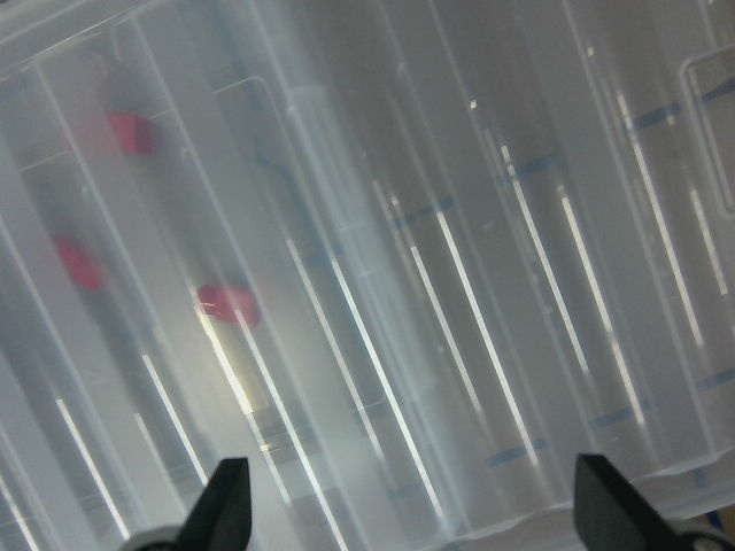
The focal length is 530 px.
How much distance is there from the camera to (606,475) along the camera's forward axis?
13.2cm

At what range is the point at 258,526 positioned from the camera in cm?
38.0

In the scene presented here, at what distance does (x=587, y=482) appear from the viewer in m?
0.138

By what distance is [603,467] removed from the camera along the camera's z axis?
133mm

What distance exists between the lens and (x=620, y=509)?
0.118 metres

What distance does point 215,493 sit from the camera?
0.124m

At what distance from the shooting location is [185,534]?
110 millimetres

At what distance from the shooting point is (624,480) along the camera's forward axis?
5.05 inches

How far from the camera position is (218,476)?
0.434 feet
